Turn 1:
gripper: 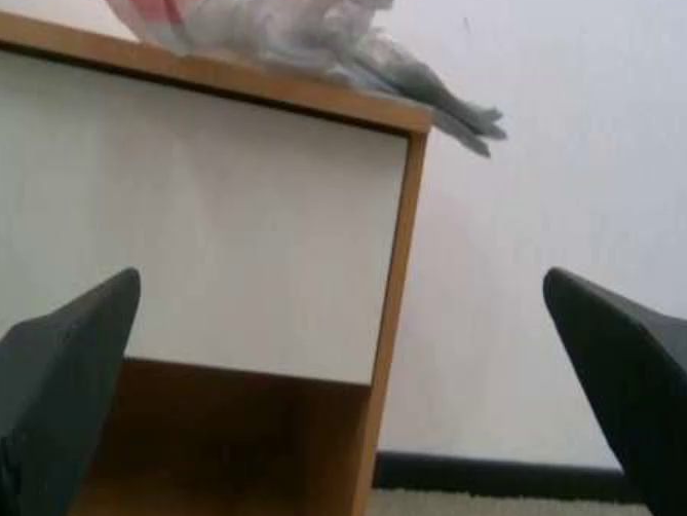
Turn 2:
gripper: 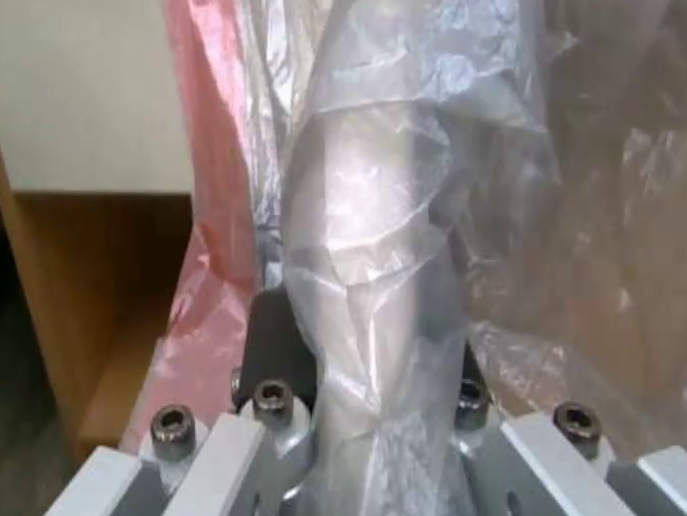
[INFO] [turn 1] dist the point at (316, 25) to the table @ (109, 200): 15.9 cm.
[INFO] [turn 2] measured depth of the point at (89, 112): 33.2 cm.
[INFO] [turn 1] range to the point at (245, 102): 32.3 cm.
